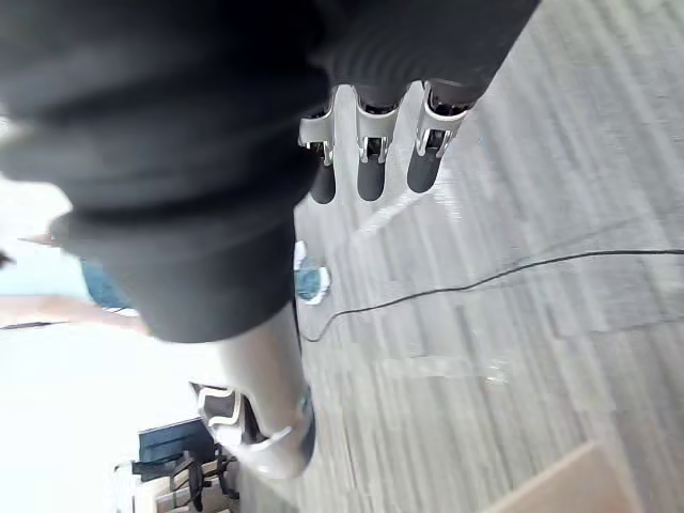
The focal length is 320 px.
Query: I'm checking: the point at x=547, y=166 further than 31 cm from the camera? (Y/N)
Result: Y.
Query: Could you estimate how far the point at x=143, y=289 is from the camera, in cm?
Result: 5.4 cm.
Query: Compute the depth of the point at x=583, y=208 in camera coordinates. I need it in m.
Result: 0.585 m.
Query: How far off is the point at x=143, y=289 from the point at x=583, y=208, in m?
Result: 0.728 m.
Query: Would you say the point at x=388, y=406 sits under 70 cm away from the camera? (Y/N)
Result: N.
